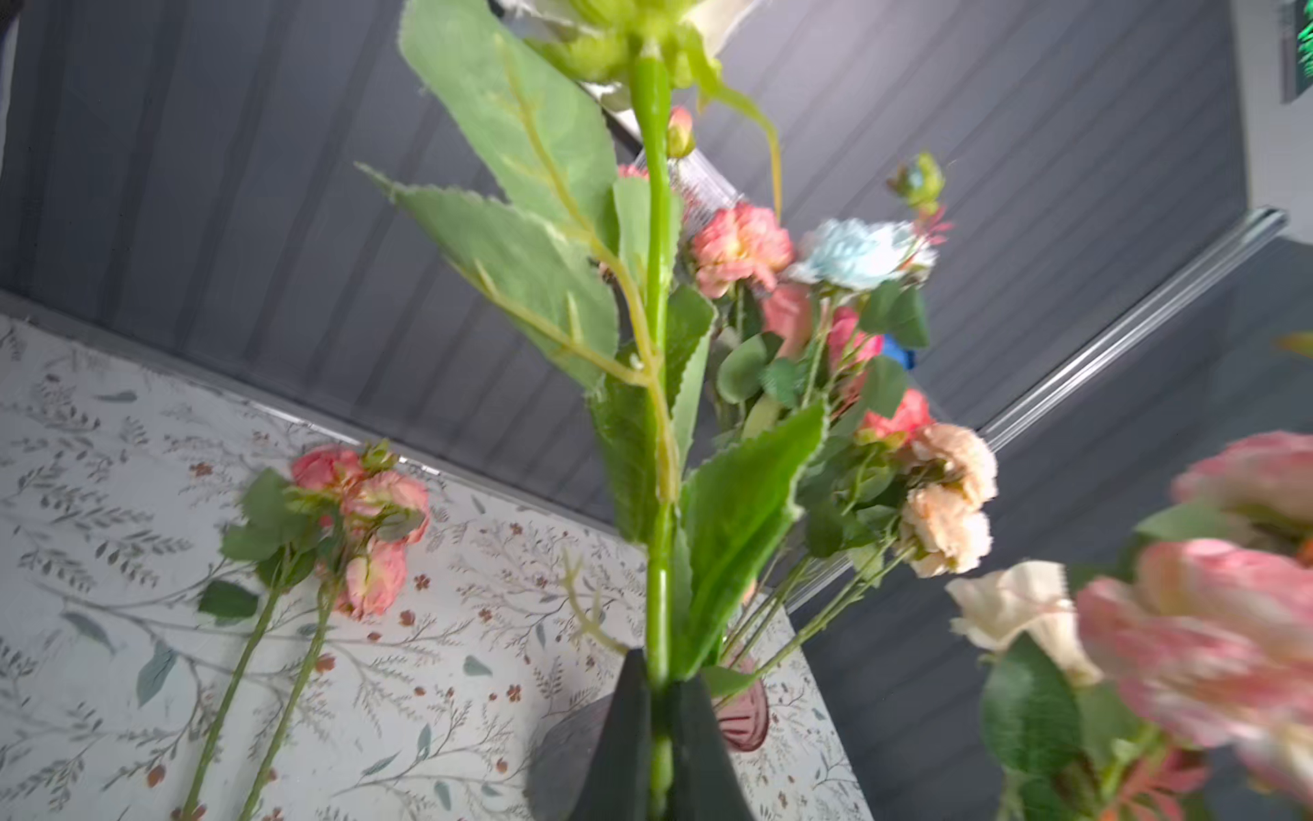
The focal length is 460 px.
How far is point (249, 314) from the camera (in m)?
0.478
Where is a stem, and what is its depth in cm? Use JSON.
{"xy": [267, 614], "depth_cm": 36.2}
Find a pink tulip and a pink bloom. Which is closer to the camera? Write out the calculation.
Pink tulip: at (1192, 668), depth ≈ 13.9 cm
Pink bloom: at (740, 246), depth ≈ 31.6 cm
Compare the depths: 13.9 < 31.6
Closer: pink tulip
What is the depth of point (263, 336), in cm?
49.4
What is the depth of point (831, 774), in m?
0.696
